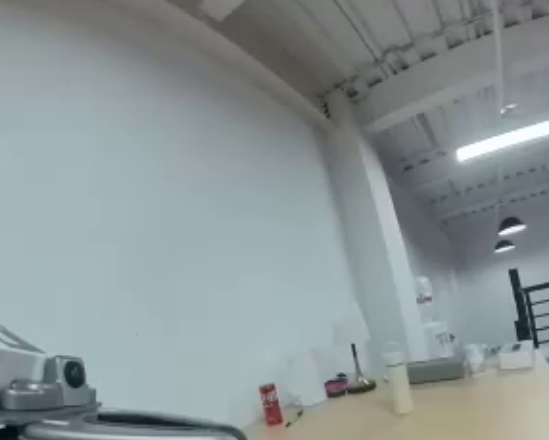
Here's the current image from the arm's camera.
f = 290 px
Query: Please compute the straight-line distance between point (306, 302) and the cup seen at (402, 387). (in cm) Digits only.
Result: 79.2
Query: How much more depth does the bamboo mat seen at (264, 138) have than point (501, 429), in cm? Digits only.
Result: not in view
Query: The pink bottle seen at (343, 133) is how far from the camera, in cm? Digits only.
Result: not visible
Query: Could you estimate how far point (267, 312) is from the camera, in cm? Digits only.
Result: 119.6
